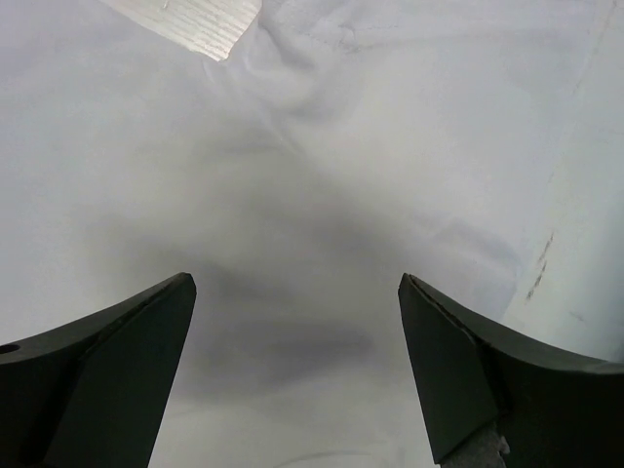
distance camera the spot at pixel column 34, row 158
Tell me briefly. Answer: Roughly 18.0 centimetres from the viewpoint.
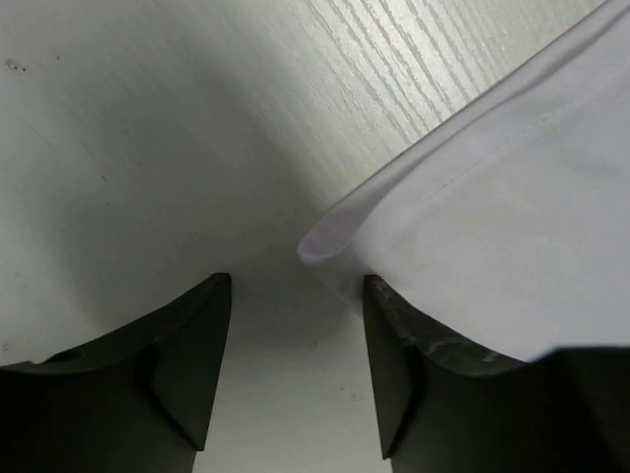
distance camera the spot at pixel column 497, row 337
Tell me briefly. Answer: Roughly 17.2 centimetres from the viewpoint.
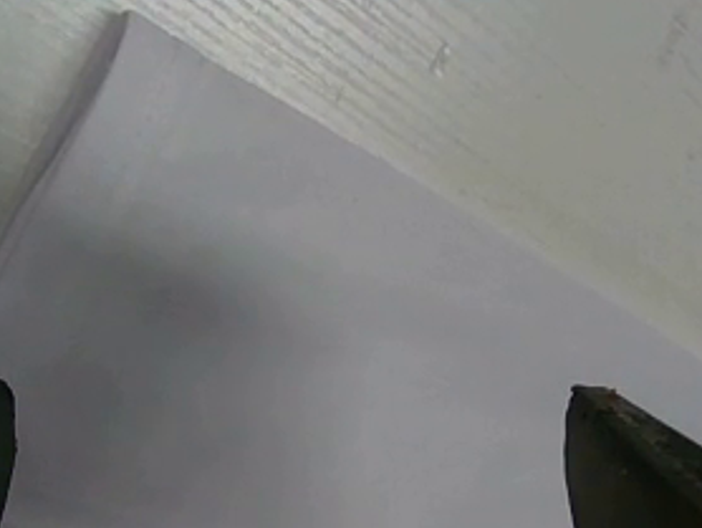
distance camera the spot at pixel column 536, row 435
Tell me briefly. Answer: Roughly 27.2 centimetres from the viewpoint.
